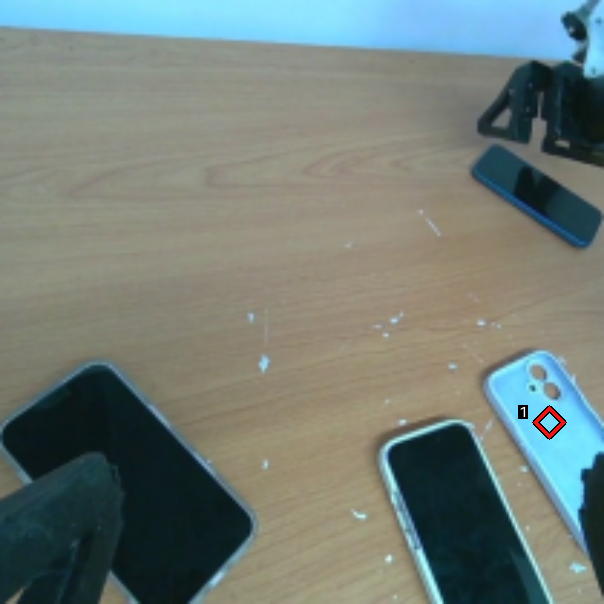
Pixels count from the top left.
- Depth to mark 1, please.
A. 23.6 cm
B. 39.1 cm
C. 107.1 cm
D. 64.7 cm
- B
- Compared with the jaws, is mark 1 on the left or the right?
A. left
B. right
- B
